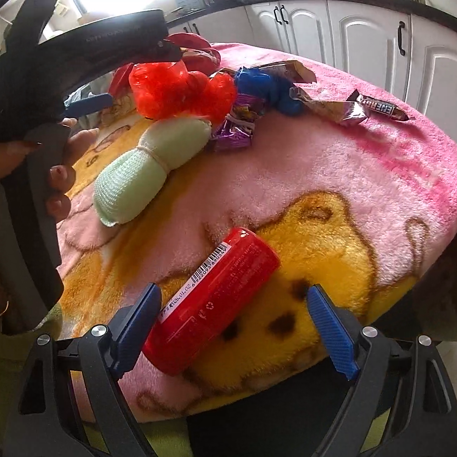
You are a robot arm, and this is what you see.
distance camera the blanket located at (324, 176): Approx. 15.4 cm
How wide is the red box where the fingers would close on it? Approx. 3.3 cm
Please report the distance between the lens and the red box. Approx. 10.6 cm
